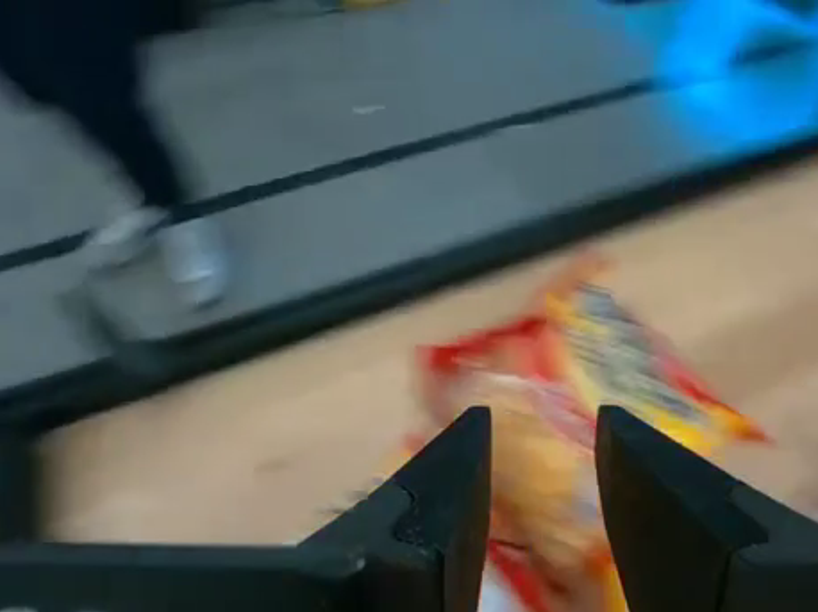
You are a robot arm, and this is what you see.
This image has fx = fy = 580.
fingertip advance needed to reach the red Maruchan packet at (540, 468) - 5.0 in
